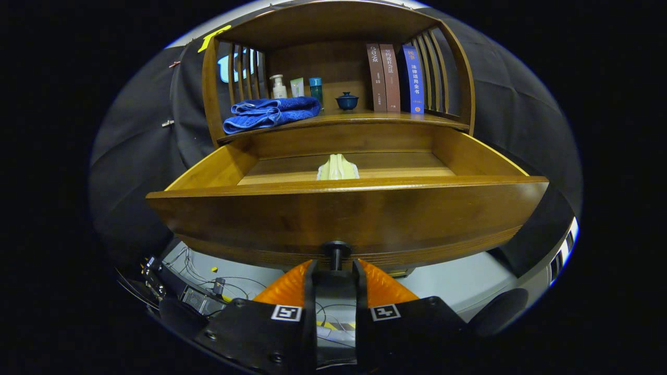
Find the depth of the blue towel at (x=271, y=113).

about 11.3 inches

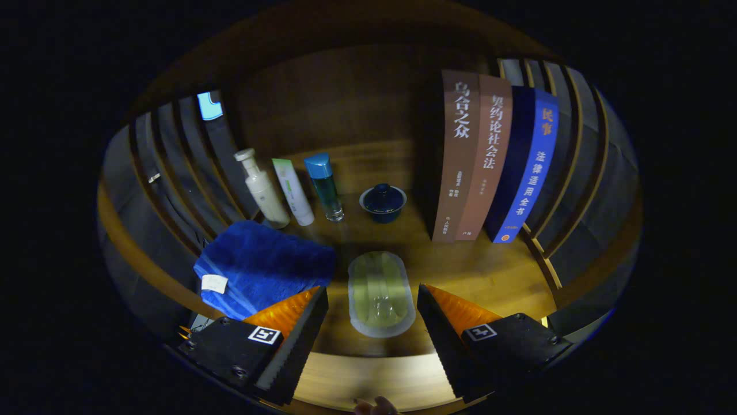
Find the depth of point (x=447, y=257).

about 9.9 inches

